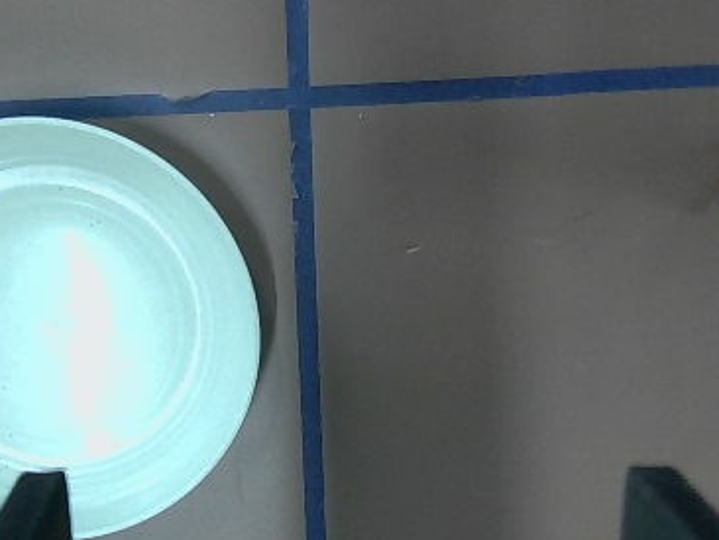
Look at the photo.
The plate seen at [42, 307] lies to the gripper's left.
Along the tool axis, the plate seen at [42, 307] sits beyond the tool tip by 10.7 in.
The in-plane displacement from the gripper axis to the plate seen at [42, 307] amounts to 5.1 in to the left and 1.5 in down.
